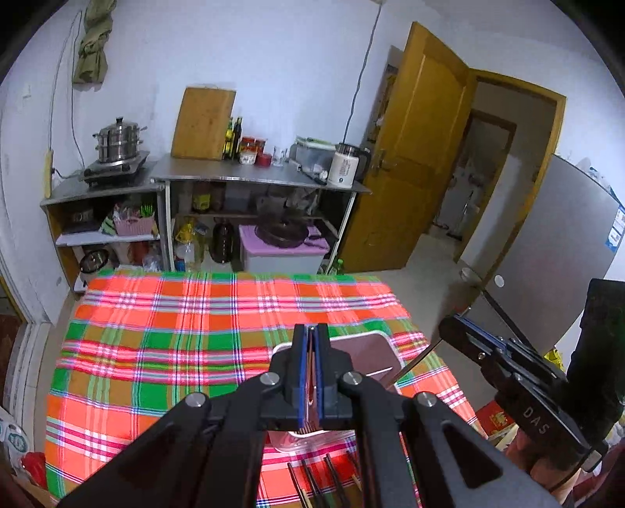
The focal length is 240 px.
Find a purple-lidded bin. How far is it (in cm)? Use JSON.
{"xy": [261, 258], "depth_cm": 133.1}
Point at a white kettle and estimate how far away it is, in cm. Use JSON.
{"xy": [346, 159], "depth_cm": 117.4}
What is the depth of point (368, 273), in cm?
198.1
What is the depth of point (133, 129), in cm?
78.4
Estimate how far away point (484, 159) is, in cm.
261.3
